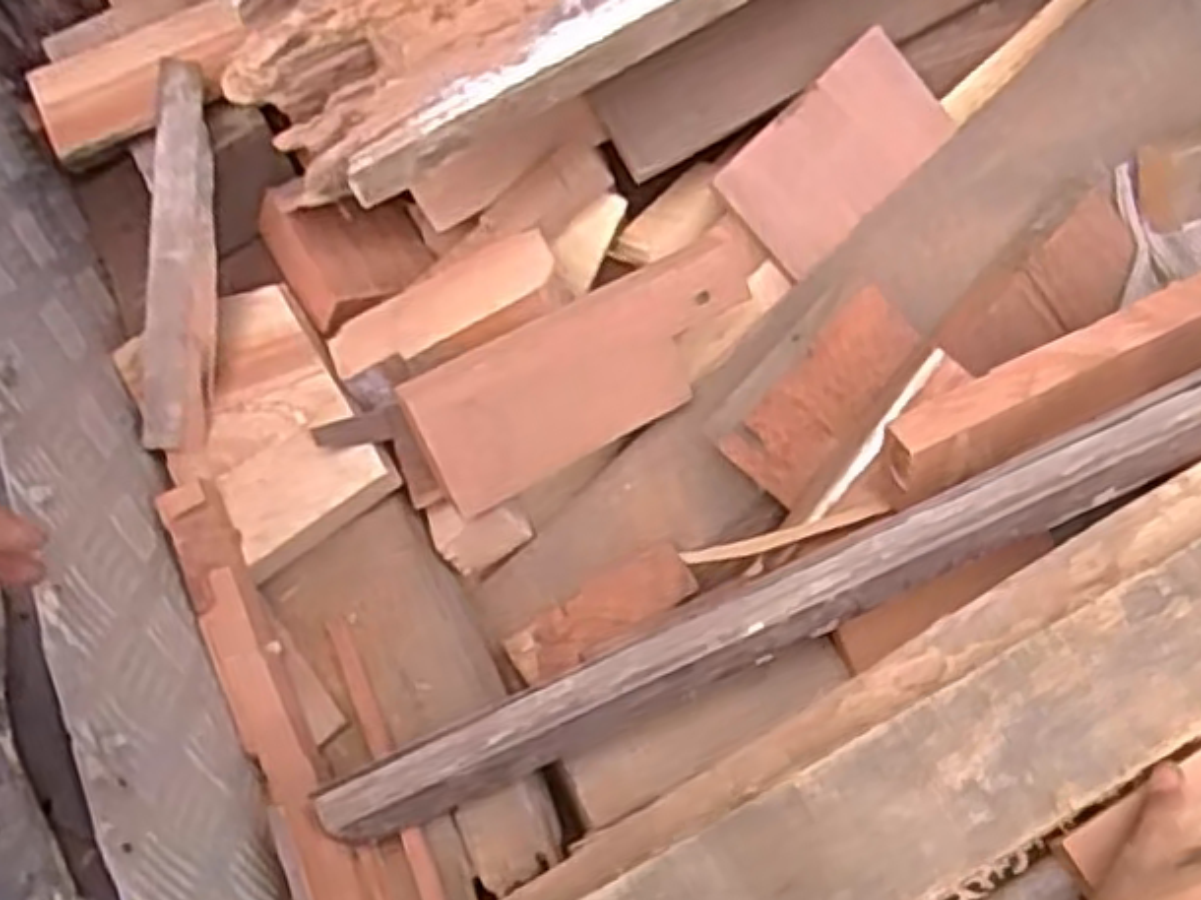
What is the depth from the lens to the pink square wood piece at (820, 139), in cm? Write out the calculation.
Opposite edges: (753, 233), (920, 76)
Real span parallel to the image plane ≈ 13.0 cm
Apparent span = √((920 − 753)² + (233 − 76)²) = 229 px
Focal length ≈ 1200 px
Depth = focal length × real span / apparent span = 1200 × 13.0 / 229 = 68.1 cm
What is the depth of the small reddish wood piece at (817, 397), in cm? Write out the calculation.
Opposite edges: (897, 308), (753, 481)
Real span parallel to the image plane ≈ 12.3 cm
Apparent span = √((897 − 753)² + (481 − 308)²) = 225 px
Depth = focal length × real span / apparent span = 1200 × 12.3 / 225 = 65.6 cm
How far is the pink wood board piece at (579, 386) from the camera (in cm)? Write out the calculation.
Opposite edges: (410, 436), (764, 258)
Real span parallel to the image plane ≈ 21.2 cm
Apparent span = √((764 − 410)² + (436 − 258)²) = 396 px
Depth = focal length × real span / apparent span = 1200 × 21.2 / 396 = 64.2 cm
